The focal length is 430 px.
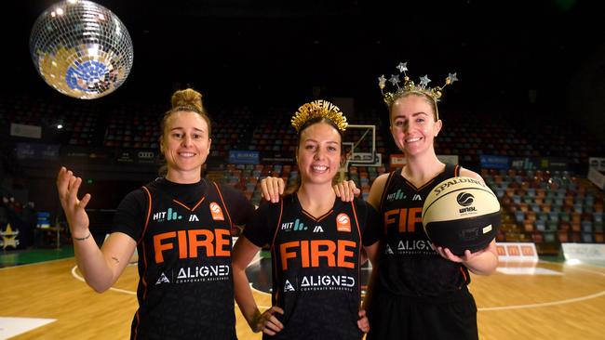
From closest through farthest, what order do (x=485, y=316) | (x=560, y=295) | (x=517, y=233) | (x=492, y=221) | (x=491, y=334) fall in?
1. (x=492, y=221)
2. (x=491, y=334)
3. (x=485, y=316)
4. (x=560, y=295)
5. (x=517, y=233)

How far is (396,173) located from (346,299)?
2.20 feet

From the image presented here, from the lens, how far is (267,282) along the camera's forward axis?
5.81 m

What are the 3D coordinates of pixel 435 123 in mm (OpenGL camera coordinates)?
(592, 210, -1918)

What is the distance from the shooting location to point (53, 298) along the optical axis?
4.96 meters

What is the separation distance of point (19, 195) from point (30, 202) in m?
0.65

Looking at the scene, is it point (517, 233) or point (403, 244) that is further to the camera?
point (517, 233)

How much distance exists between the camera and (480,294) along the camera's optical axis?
5480 mm

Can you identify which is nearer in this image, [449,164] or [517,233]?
[449,164]

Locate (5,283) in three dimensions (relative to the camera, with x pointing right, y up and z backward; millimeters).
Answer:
(-3951, -1515, -5707)

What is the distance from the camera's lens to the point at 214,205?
181cm

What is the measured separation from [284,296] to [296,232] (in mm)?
258

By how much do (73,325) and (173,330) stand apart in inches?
115

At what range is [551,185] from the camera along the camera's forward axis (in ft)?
39.0

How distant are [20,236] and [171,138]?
32.3 ft

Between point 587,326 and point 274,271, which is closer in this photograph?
point 274,271

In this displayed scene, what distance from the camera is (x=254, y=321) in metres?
1.80

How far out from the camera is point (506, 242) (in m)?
9.32

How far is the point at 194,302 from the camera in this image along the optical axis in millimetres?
1619

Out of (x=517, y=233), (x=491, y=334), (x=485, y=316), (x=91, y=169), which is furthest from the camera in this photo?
(x=91, y=169)

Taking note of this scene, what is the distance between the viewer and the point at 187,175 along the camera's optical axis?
1808 mm

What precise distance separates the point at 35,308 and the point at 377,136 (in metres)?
12.5

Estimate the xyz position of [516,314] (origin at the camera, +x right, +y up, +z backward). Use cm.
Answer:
(222, -150, -446)
